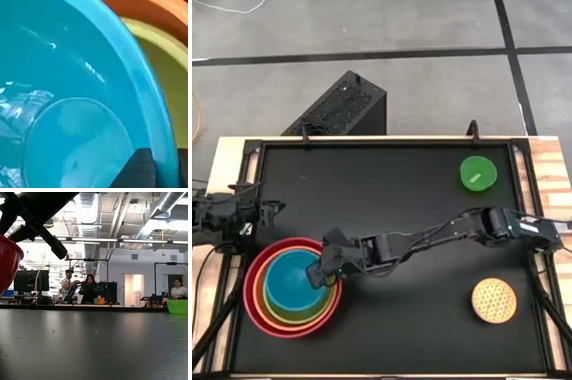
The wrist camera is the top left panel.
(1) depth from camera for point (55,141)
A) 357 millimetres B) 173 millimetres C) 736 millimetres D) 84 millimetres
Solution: B) 173 millimetres
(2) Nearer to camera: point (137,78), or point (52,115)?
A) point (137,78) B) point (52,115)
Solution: A) point (137,78)
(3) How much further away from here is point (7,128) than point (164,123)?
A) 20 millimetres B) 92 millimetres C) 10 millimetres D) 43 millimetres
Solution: B) 92 millimetres
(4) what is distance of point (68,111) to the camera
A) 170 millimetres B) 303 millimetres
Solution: A) 170 millimetres
